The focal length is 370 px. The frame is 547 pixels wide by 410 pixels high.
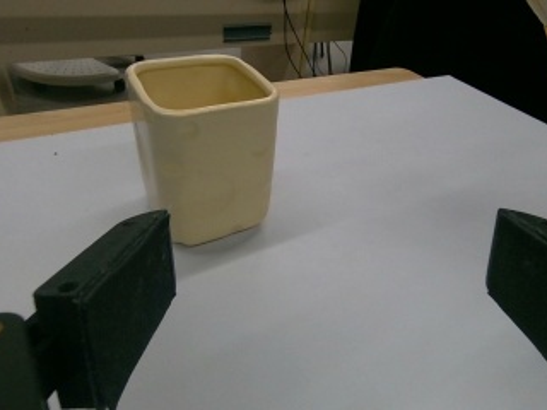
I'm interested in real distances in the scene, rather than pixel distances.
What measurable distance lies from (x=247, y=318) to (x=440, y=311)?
130 millimetres

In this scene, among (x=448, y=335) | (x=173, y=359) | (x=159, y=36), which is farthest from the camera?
(x=159, y=36)

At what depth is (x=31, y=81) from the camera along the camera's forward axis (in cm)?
176.4

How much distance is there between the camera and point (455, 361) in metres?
0.219

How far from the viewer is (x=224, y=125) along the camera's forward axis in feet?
0.713

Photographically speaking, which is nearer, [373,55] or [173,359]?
[173,359]

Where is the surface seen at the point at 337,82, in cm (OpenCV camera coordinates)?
(10.5, -20.0, 60.1)

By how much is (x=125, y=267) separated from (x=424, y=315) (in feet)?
0.730

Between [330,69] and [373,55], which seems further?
[330,69]

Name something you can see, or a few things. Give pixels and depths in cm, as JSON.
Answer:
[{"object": "cup", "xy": [209, 164], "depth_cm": 22.9}]

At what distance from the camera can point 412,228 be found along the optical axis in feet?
1.017

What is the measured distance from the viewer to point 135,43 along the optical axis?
4.363 feet

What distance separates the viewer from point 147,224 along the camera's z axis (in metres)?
0.087

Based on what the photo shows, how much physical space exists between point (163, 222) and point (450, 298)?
0.232m

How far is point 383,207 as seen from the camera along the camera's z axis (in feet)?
1.078

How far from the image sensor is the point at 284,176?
0.352m

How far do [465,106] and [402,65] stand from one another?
43.64 inches

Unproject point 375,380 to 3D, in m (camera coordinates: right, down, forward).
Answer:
(0.058, 0.099, 0.207)
